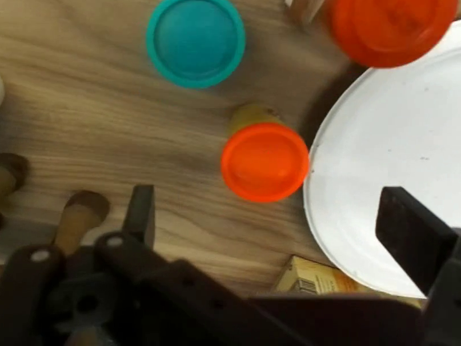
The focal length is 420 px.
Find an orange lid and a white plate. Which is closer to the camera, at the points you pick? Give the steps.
Orange lid: at (264, 163), depth ≈ 23.0 cm
White plate: at (436, 129), depth ≈ 28.3 cm
Depths: 23.0 < 28.3
Answer: orange lid
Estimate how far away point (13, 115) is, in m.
0.296
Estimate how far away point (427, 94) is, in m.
0.272
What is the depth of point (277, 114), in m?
0.285
